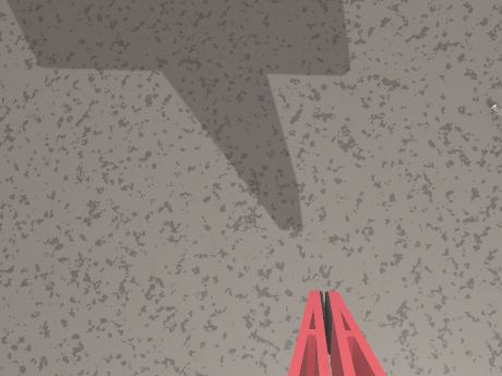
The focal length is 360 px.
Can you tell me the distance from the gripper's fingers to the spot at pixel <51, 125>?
Roughly 171 mm
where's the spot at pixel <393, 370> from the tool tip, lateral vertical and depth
Right by 33 mm, down by 39 mm and forward by 16 mm
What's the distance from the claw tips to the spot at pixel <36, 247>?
Roughly 149 mm
